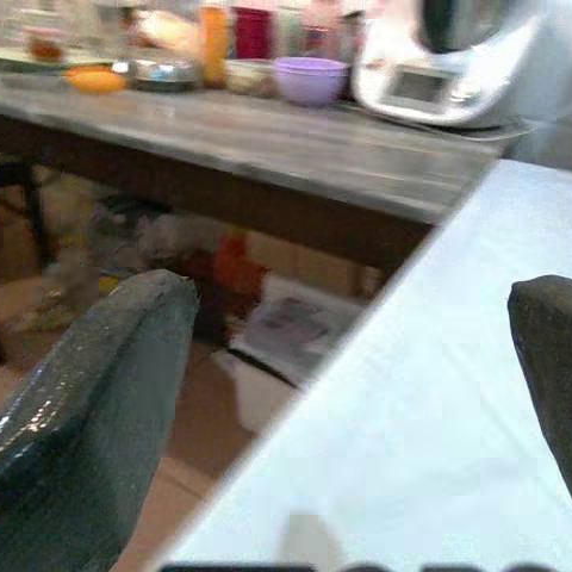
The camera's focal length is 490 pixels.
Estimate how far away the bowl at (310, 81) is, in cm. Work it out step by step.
Real size: about 12.9 cm
Edge pixels: (277, 81), (344, 81)
Size in the image = 344 - 277 = 67 px
Distance from the camera = focal length * real size / size in the image = 490 * 12.9 / 67 = 94.3 cm
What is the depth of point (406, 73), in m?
0.861
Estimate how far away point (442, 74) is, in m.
0.837
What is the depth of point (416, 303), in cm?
30.1
